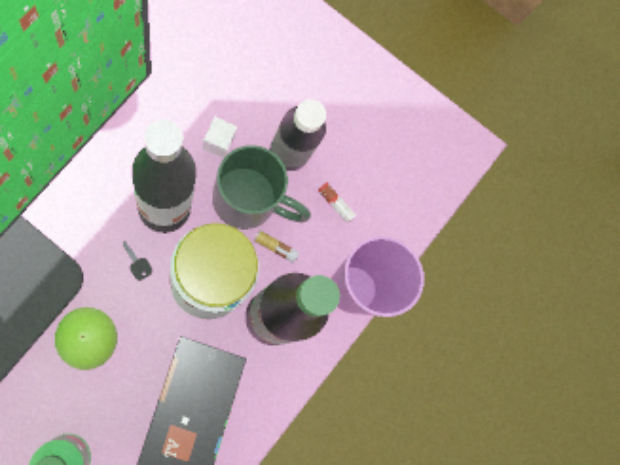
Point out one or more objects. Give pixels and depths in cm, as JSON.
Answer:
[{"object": "bottle", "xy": [164, 179], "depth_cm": 55.8}, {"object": "box", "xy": [190, 418], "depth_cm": 61.0}, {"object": "jar", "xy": [213, 270], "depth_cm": 59.9}]

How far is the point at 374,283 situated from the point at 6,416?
416 millimetres

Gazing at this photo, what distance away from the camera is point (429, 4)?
1.94 m

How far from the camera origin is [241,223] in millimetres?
710

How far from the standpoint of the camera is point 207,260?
600mm

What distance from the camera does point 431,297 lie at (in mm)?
1763

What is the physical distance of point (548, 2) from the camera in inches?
79.44

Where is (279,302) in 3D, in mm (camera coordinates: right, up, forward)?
(-27, -59, 565)

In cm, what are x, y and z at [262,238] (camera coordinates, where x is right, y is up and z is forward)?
(-5.4, -0.6, 72.9)

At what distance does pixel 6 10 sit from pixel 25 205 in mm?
285

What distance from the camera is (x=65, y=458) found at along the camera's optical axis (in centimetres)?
57.2

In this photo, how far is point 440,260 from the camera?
1.79 meters

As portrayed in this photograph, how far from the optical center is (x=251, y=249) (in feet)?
2.00
